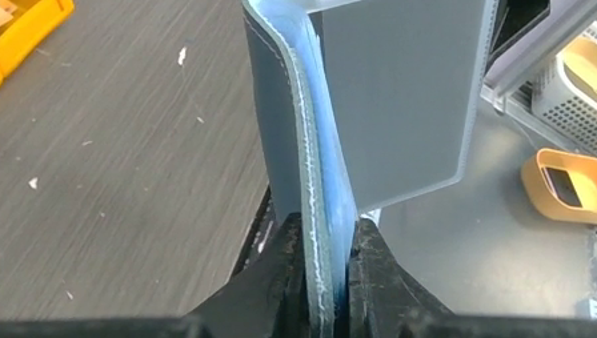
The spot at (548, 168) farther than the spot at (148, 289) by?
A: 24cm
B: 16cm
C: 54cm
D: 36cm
D
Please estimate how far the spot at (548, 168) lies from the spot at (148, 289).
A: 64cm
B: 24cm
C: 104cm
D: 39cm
A
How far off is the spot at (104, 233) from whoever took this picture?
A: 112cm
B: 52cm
B
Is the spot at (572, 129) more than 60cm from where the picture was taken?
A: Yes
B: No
A
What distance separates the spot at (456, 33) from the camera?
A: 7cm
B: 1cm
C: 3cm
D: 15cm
D
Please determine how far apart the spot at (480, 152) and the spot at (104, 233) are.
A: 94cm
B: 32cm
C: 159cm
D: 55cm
D
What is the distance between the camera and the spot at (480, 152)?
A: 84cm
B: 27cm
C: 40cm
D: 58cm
A
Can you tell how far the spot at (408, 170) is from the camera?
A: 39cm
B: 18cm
B
